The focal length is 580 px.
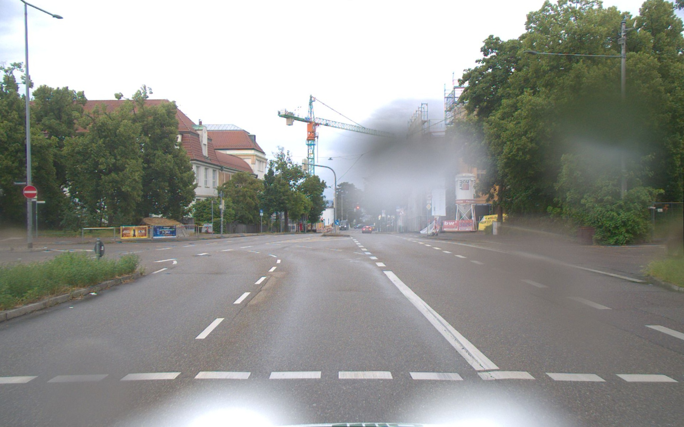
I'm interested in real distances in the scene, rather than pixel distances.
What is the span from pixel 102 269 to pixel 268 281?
368 centimetres

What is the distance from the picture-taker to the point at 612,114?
33.5 m

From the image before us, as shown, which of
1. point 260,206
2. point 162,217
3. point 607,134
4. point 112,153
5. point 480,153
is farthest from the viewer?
point 260,206

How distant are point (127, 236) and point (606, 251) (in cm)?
3166

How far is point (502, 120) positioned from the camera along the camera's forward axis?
138 feet

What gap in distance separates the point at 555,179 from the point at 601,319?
105 feet

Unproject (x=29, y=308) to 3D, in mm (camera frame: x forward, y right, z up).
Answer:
(9573, -5295, -1562)

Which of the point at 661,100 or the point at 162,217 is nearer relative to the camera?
the point at 661,100

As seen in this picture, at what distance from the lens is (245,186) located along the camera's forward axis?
7970 cm

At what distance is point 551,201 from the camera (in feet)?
125

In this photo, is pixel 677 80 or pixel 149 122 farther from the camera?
pixel 149 122

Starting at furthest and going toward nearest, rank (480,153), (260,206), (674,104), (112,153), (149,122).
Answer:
(260,206)
(149,122)
(112,153)
(480,153)
(674,104)

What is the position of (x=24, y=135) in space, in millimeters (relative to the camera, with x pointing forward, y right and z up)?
(45811, -25765, 5652)

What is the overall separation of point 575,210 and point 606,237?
6.70ft

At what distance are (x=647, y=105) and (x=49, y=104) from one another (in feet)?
162

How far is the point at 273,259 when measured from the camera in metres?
20.8

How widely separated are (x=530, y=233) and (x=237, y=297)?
105 ft

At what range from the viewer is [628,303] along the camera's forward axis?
1059 cm

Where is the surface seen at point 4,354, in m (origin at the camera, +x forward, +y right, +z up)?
(6.75, -4.02, -1.61)

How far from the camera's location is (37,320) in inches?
356

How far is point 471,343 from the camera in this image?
702 cm

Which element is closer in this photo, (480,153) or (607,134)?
(607,134)

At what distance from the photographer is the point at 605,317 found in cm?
923
